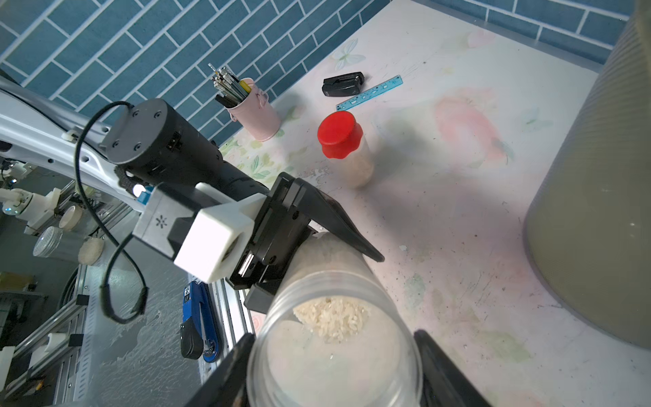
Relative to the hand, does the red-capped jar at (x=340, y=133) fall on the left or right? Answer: Right.
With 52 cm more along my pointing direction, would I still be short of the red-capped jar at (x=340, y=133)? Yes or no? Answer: No.
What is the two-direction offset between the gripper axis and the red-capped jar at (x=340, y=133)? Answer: Right: 1.5 cm; up: 3.0 cm.
